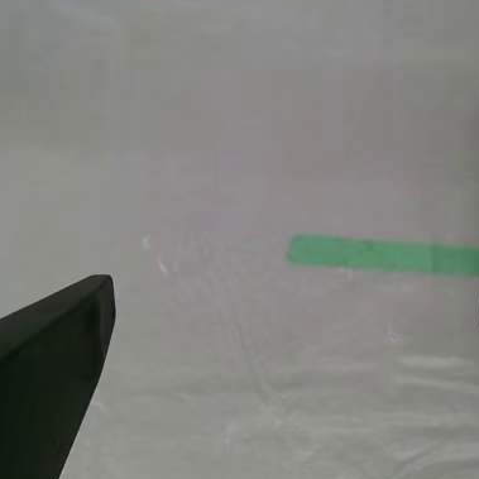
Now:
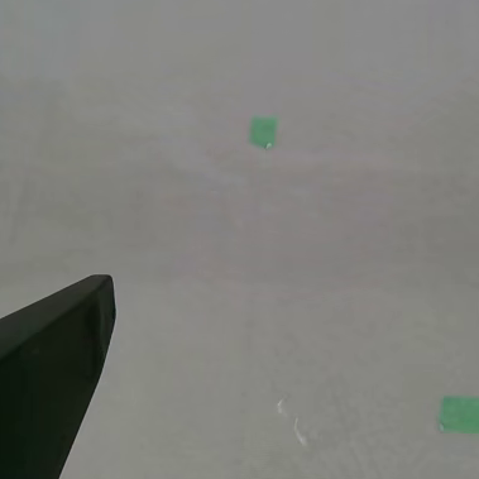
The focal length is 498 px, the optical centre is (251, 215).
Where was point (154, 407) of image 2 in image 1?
[29, 242]
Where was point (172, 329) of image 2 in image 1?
[46, 171]
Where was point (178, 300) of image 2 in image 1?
[53, 143]
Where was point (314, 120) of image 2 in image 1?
out of view
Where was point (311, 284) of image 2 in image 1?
[185, 132]
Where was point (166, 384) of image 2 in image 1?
[40, 222]
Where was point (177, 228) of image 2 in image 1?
[52, 71]
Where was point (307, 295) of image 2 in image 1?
[180, 142]
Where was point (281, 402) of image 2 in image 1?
[149, 238]
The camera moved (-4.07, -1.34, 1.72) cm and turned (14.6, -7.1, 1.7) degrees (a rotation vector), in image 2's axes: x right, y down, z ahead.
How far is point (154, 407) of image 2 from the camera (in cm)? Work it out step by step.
Match in image 1: (29, 242)
Lens distortion: small
With the camera's turn undone = (29, 242) rotated by (-14.6, 7.1, -1.7) degrees = (94, 376)
Disparity in x = 94 - 154 = -60 px
Pixels from centre = 94 - 251 = -157 px
Depth = (focal length · move right - pixels from centre · move ahead) / disparity = (498 · (-4.07) - (-157) · 1.72) / (-60) = (-2026.86 - (-270.04)) / (-60) = -1756.82 / (-60) = 29.3 cm
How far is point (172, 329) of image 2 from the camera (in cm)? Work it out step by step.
Match in image 1: (46, 171)
Lens distortion: small
With the camera's turn undone = (46, 171) rotated by (-14.6, 7.1, -1.7) degrees = (114, 303)
Disparity in x = 114 - 172 = -58 px
Pixels from centre = 114 - 251 = -137 px
Depth = (focal length · move right - pixels from centre · move ahead) / disparity = (498 · (-4.07) - (-137) · 1.72) / (-58) = (-2026.86 - (-235.64)) / (-58) = -1791.22 / (-58) = 30.9 cm
